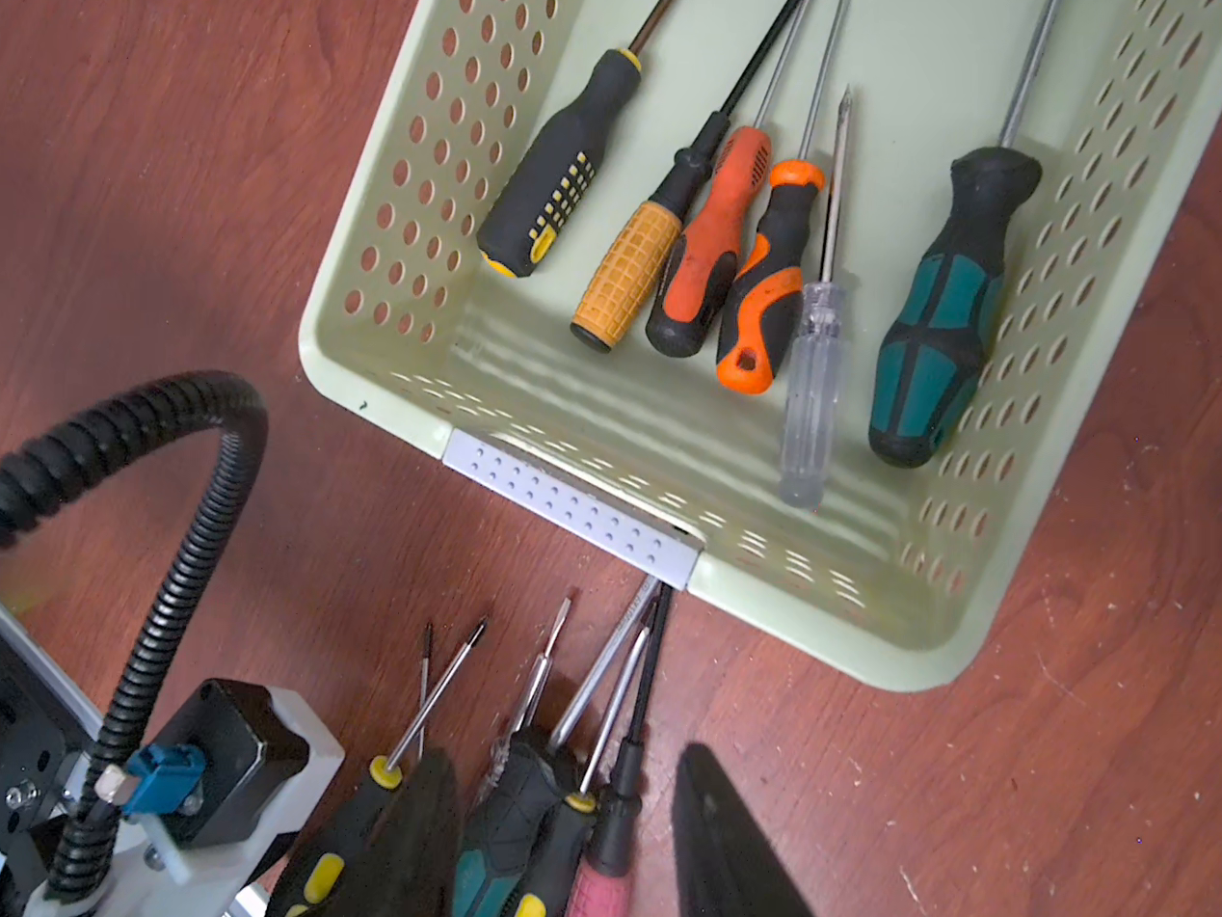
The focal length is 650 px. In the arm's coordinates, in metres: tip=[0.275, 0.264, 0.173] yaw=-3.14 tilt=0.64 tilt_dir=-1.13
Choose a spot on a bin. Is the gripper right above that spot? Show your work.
Bin: pixel (379, 179)
Going straight down, the gripper lands at: (689, 593)
Error right in the image ~ -0.092 m
Error up in the image ~ 0.135 m
Image right, in the arm's axes = (cos(yaw), sin(yaw)) = (cos(-3.14), sin(-3.14)) = (-1.000, -0.002)
Image up, in the arm's axes = (-sin(yaw), cos(yaw)) = (0.002, -1.000)
Move = error right * image right + error up * image up = -0.092 * (-1.000, -0.002) + 0.135 * (0.002, -1.000) = (0.092, -0.135) m
Goal = tip + move = (0.275, 0.264) + (0.092, -0.135) = (0.367, 0.129) m
Distance to move = sqrt(0.092**2 + (-0.135)**2) = 0.163 m
Lined up (within 0.02 m)? 0.163 >= 0.02, so no
